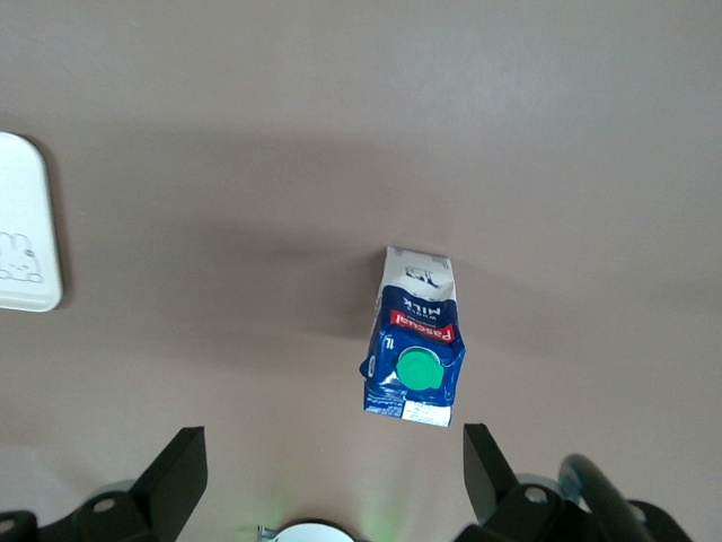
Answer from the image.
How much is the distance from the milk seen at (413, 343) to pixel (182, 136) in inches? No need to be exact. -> 14 inches
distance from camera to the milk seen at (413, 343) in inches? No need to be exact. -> 13 inches
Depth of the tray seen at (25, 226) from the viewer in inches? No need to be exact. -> 21 inches
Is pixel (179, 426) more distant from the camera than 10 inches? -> Yes
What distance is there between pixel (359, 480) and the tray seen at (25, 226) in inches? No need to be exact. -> 22 inches
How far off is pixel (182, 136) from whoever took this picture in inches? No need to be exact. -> 19 inches
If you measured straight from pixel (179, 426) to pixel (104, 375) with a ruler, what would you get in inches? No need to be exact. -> 5 inches
